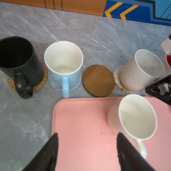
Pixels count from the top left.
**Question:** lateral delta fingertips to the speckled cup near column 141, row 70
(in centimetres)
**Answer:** Right 13 centimetres.

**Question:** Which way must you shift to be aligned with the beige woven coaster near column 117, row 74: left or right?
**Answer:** Right.

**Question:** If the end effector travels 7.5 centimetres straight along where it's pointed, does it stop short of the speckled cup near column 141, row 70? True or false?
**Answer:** True.

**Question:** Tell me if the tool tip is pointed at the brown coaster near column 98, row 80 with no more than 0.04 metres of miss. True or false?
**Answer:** False.

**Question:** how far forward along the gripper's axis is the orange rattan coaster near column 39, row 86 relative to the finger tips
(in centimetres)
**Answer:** 19 centimetres.

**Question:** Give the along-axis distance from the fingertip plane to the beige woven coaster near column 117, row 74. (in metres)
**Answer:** 0.25 metres.

